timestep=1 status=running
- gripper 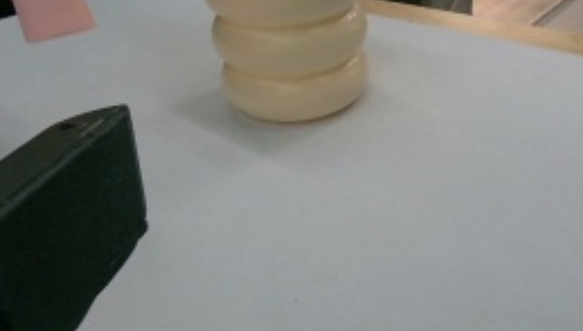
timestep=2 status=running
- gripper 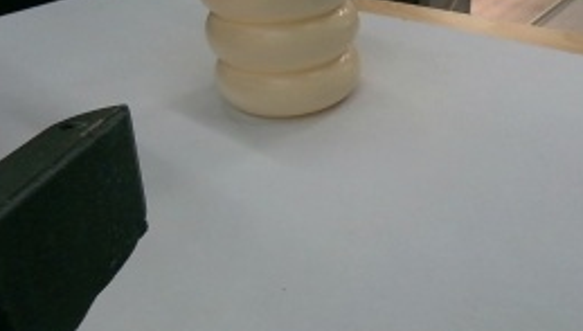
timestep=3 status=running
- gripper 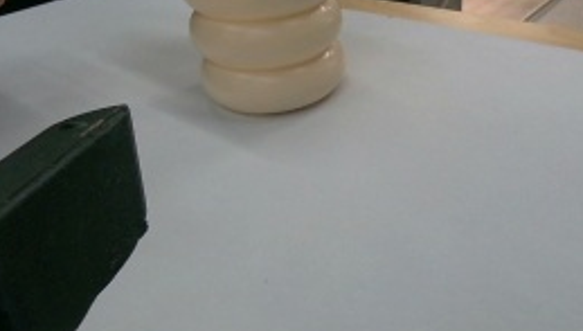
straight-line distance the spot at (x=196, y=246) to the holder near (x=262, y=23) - 136 mm
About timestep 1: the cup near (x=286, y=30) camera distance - 283 mm
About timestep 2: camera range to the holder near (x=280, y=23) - 287 mm
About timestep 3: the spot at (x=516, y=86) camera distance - 323 mm
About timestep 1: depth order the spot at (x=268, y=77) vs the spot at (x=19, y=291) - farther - the spot at (x=268, y=77)
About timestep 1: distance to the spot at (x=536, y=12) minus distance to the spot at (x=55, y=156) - 2180 mm
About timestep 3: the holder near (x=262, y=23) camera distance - 291 mm
